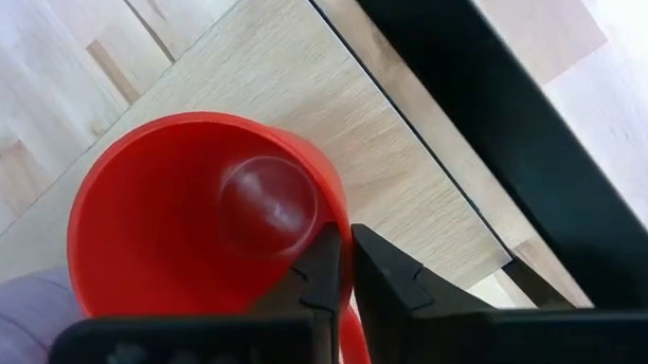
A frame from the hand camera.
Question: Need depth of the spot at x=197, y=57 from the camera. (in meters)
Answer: I'd say 0.184 m.

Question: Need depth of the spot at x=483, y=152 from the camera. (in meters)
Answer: I'd say 0.220 m.

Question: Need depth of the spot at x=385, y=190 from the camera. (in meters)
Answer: I'd say 0.186 m.

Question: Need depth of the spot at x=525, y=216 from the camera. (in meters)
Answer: I'd say 0.226 m.

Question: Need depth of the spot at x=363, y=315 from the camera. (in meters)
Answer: I'd say 0.092 m.

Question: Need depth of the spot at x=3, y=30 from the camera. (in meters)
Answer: I'd say 0.241 m.

